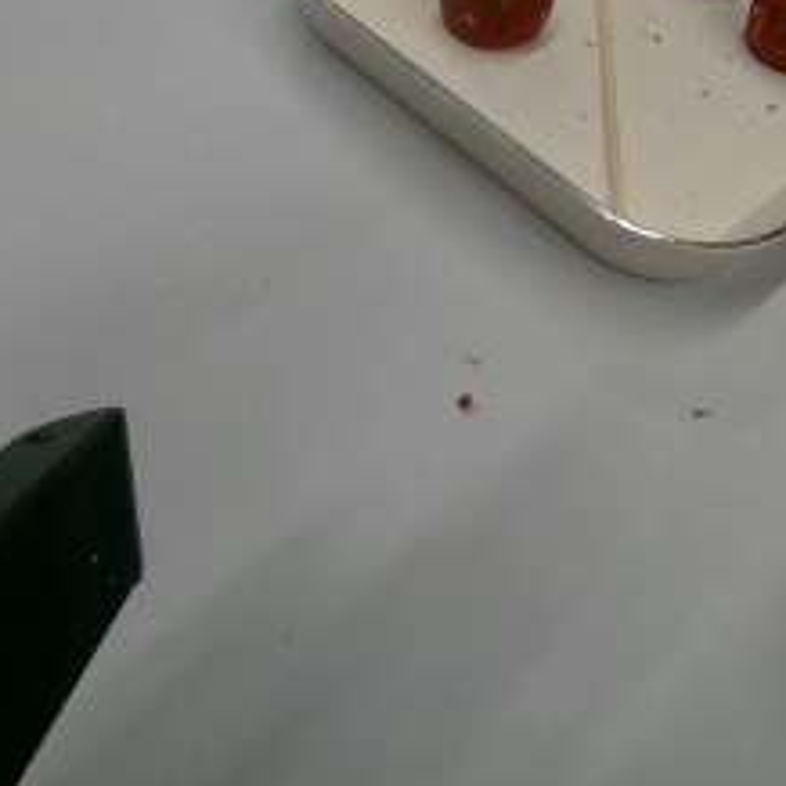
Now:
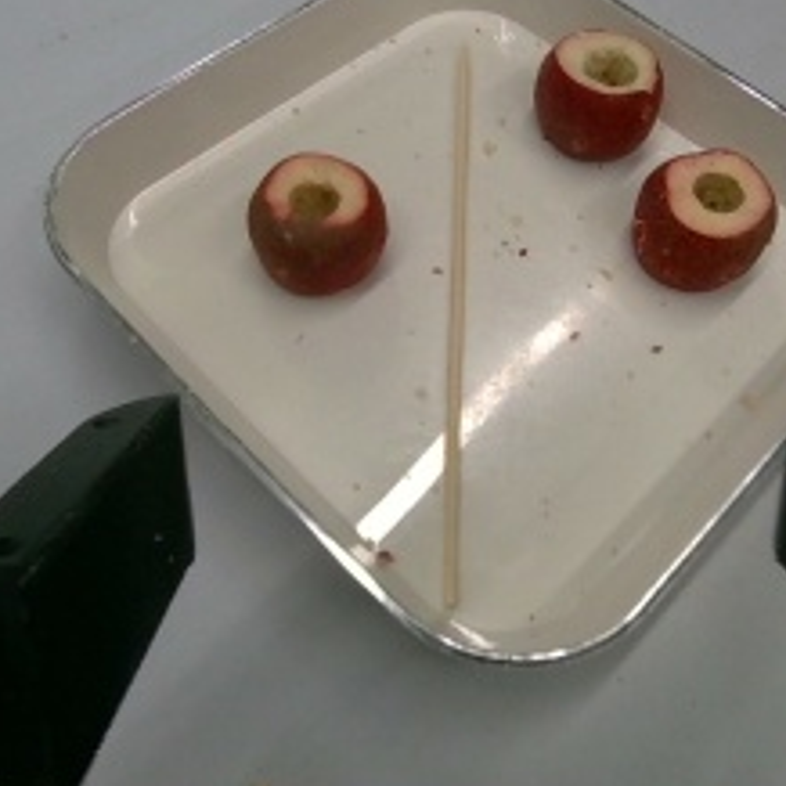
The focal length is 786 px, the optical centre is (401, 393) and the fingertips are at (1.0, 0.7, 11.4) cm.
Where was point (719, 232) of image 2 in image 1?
out of view
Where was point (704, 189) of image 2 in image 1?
out of view
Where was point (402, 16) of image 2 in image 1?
out of view
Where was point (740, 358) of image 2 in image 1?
out of view
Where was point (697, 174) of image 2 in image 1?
out of view
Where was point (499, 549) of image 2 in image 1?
[653, 217]
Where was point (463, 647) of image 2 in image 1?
[628, 228]
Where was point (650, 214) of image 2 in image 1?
out of view
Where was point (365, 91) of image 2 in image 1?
out of view
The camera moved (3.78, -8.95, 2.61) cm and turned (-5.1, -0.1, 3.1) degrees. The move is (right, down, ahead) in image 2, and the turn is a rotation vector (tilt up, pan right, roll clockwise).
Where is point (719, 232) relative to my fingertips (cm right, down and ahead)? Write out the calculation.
In image 1: out of view, so can't triangulate
Depth by eye ≈ 16.3 cm
Right of the camera = (x − centre x) × depth ÷ focal length = (719 − 401) × 16.3 ÷ 786 = 6.6 cm
Down from the camera = (y − centre y) × depth ÷ focal length = (232 − 393) × 16.3 ÷ 786 = -3.3 cm
From the fingertips = (right, down, depth) − fingertips = (6.6, -3.3, 16.3) − (1.0, 0.7, 11.4) = (5.6, -4.0, 4.9) cm
Between the fingers? no
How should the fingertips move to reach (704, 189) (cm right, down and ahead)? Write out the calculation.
In image 1: out of view, so can't triangulate
Depth by eye ≈ 17.7 cm
Right of the camera = (x − centre x) × depth ÷ focal length = (704 − 401) × 17.7 ÷ 786 = 6.8 cm
Down from the camera = (y − centre y) × depth ÷ focal length = (189 − 393) × 17.7 ÷ 786 = -4.6 cm
From the fingertips = (right, down, depth) − fingertips = (6.8, -4.6, 17.7) − (1.0, 0.7, 11.4) = (5.8, -5.3, 6.3) cm
Between the fingers? no
